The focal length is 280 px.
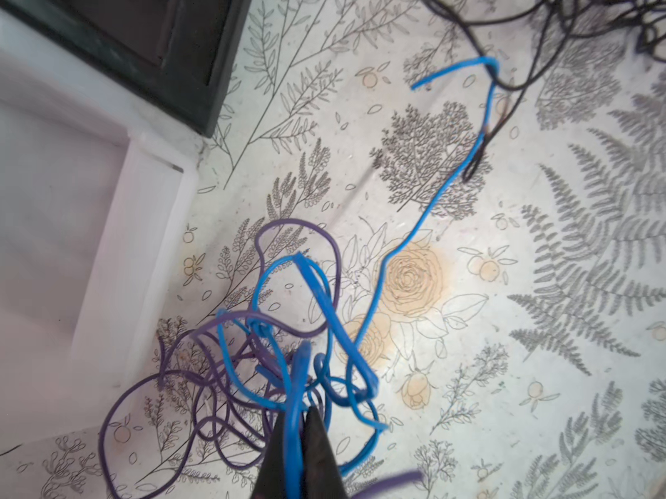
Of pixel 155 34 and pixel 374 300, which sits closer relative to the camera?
pixel 155 34

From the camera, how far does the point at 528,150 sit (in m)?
0.16

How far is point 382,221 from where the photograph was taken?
15.5 cm

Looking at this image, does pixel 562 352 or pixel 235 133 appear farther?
pixel 562 352

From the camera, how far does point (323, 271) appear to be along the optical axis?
0.15m

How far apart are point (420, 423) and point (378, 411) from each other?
0.079 ft

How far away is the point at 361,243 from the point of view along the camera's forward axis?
0.15 m

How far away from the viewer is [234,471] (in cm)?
14.5

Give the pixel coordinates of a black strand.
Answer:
(478, 150)

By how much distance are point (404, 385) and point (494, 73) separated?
16.3 cm

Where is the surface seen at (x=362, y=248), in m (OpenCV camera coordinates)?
(0.015, 0.000, 0.154)

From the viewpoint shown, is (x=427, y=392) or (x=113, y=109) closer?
(x=113, y=109)

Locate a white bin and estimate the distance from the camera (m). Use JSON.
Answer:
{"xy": [145, 224], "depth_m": 0.102}

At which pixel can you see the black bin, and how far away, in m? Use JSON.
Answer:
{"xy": [215, 86], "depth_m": 0.112}

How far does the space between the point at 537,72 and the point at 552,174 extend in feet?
0.17

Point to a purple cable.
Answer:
(180,373)

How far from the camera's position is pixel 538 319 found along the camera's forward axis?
0.17 m

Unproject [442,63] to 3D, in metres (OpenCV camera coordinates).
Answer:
(0.056, -0.091, 0.159)

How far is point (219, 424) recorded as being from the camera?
0.471 feet

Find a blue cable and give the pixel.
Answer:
(418,224)

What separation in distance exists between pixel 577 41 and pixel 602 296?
0.13 m

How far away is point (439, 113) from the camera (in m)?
0.16
